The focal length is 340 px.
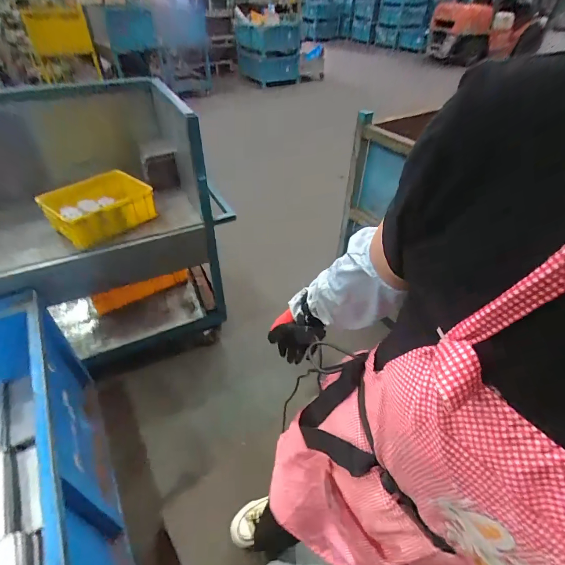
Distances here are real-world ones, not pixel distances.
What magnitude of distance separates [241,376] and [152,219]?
3.819 feet

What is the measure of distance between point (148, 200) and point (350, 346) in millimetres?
1195

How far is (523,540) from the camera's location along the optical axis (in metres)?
0.187

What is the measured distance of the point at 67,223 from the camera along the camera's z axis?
1.231m

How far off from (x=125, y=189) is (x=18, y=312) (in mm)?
600

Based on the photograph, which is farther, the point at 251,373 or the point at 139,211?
the point at 251,373

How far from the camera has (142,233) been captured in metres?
1.366

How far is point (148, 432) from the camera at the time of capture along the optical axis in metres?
1.915

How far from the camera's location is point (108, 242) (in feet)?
4.247

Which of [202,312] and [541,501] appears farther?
[202,312]

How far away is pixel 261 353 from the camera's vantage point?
85.77 inches

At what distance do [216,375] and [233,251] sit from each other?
0.821 meters

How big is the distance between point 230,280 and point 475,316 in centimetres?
171.3

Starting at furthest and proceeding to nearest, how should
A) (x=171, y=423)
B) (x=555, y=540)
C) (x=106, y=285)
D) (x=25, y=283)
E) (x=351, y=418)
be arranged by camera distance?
1. (x=171, y=423)
2. (x=106, y=285)
3. (x=25, y=283)
4. (x=351, y=418)
5. (x=555, y=540)

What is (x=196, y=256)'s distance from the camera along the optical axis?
1.573m

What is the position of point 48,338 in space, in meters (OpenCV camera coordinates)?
(-0.913, 0.220, 1.339)

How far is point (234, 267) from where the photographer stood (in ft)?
5.945

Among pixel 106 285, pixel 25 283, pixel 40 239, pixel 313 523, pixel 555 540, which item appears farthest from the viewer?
pixel 40 239

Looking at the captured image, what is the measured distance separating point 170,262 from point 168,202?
0.855 ft

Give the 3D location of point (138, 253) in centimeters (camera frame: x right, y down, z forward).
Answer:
(-57.2, -11.4, 136.3)

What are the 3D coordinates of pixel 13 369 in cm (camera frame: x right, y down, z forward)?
(-102.8, 33.2, 131.2)

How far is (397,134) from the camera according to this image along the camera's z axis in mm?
1562

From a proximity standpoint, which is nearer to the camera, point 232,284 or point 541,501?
point 541,501
